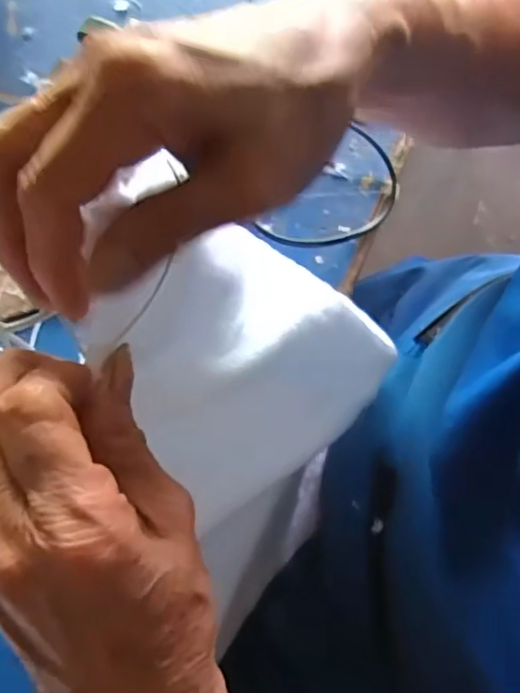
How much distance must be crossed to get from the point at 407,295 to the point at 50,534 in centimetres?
36.3

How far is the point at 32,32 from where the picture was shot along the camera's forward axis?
465 mm

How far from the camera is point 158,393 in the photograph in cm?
21.2

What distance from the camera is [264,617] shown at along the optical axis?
0.375m

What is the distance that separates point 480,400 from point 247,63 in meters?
0.130

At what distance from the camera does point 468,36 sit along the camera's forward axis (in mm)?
236

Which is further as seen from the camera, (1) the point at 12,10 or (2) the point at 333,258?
(1) the point at 12,10

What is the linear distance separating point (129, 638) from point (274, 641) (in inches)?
9.30

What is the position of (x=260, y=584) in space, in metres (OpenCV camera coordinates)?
(0.002, 0.154, 0.364)

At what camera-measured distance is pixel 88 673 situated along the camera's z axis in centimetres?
16.1

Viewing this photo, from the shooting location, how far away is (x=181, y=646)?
17.0 cm

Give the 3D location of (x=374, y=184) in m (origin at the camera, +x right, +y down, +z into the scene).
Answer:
(0.079, -0.105, 0.401)

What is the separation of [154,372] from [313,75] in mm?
108

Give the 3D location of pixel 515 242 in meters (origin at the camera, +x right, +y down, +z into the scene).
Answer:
(0.521, -0.201, 1.183)

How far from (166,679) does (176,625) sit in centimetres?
1.6

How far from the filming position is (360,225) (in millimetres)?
391

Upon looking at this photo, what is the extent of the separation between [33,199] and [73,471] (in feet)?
0.244

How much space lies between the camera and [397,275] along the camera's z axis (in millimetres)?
482

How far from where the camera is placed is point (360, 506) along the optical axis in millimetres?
325
